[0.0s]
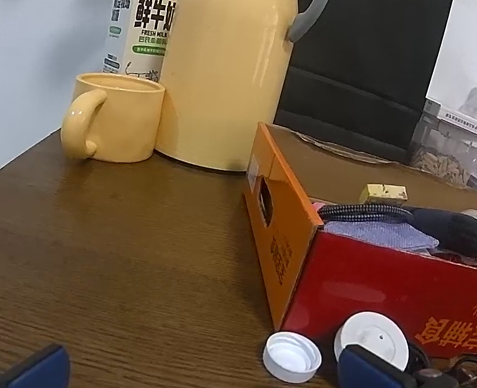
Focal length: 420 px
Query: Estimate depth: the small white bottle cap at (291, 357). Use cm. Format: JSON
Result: {"result_cm": 20.0}
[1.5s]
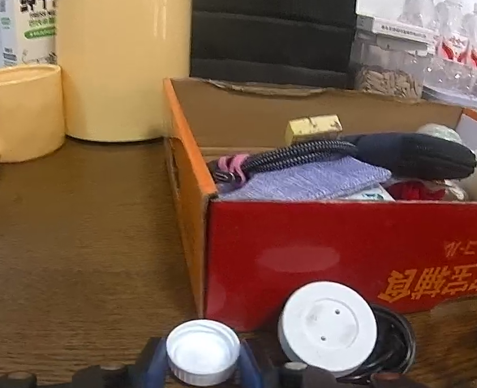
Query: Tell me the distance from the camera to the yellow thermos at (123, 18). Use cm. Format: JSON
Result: {"result_cm": 35.4}
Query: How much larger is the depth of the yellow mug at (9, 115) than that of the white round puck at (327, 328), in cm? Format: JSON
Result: {"result_cm": 16.9}
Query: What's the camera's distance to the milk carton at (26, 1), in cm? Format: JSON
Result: {"result_cm": 39.6}
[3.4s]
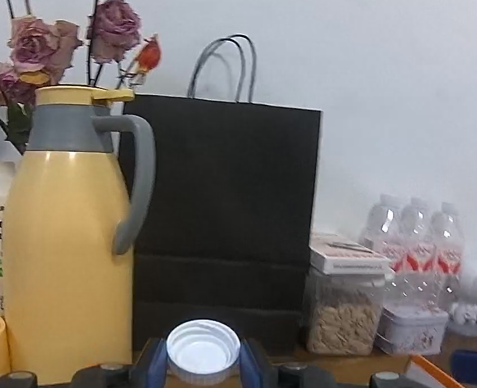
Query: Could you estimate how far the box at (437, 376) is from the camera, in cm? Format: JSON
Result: {"result_cm": 36.1}
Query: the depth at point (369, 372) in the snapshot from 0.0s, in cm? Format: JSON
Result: {"result_cm": 11.2}
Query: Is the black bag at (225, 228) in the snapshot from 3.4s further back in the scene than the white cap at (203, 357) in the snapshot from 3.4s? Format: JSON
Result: {"result": true}
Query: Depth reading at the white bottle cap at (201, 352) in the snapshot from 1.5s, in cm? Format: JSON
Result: {"result_cm": 15.4}
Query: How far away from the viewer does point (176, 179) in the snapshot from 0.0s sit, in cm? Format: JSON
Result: {"result_cm": 41.1}
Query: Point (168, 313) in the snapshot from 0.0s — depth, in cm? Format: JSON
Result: {"result_cm": 22.6}
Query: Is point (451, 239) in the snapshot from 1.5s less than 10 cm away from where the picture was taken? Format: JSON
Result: {"result": false}
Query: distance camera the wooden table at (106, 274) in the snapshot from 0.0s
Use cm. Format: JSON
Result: {"result_cm": 24.3}
